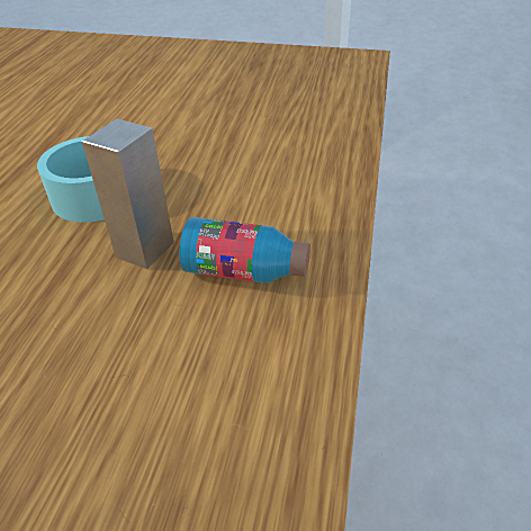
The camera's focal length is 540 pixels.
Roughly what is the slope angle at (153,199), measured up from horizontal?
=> approximately 90°
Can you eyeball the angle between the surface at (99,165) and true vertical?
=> approximately 0°
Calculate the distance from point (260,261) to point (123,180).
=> approximately 0.130 metres
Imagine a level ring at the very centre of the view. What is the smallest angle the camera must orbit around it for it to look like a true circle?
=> approximately 48°
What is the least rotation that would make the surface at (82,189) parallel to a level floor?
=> approximately 90°
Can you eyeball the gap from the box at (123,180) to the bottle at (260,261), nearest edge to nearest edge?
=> approximately 0.029 metres
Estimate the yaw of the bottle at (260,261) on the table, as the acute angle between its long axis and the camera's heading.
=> approximately 75°
